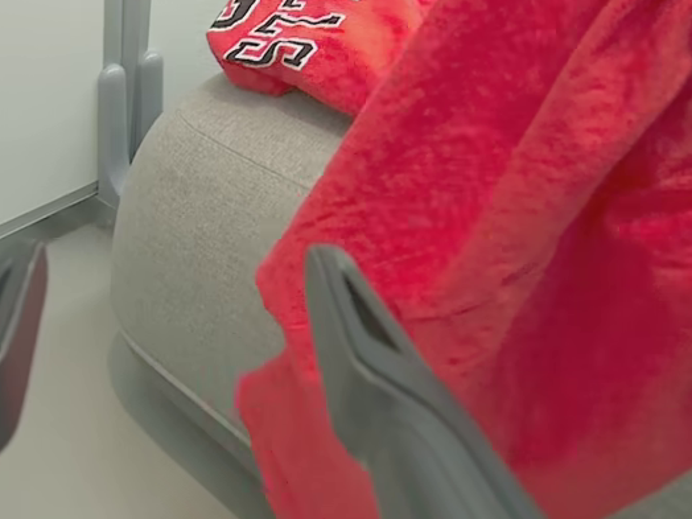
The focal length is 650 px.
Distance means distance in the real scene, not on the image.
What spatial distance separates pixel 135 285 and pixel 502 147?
36.6cm

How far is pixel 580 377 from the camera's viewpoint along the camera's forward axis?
0.244m

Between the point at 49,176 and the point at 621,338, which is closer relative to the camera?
the point at 621,338

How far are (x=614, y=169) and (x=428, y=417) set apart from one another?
0.519 ft

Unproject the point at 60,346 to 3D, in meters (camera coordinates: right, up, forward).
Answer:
(-0.306, -0.098, 0.663)

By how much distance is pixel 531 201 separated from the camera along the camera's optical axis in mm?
207

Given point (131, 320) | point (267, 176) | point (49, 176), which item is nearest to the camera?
point (267, 176)

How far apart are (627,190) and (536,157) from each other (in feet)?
0.103

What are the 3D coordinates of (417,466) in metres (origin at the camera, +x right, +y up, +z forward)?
(0.007, -0.022, 0.075)

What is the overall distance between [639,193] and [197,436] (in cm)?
51.0

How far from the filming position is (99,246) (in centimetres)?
80.8

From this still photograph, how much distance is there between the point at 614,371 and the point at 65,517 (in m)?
0.472

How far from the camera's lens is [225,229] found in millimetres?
440

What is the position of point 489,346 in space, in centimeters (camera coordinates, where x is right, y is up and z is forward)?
(4.4, -2.7, 23.0)

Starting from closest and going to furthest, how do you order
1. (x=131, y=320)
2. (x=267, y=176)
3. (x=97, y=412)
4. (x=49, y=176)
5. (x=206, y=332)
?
1. (x=267, y=176)
2. (x=206, y=332)
3. (x=131, y=320)
4. (x=97, y=412)
5. (x=49, y=176)

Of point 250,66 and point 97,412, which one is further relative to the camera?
point 97,412

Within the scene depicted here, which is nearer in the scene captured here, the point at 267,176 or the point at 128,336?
the point at 267,176

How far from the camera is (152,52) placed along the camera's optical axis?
76.8 cm

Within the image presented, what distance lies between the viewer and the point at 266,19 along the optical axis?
0.466 m

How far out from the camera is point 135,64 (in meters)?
0.751

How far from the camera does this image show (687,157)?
0.687 ft

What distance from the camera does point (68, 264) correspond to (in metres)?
0.761

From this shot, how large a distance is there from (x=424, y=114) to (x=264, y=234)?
21.4cm
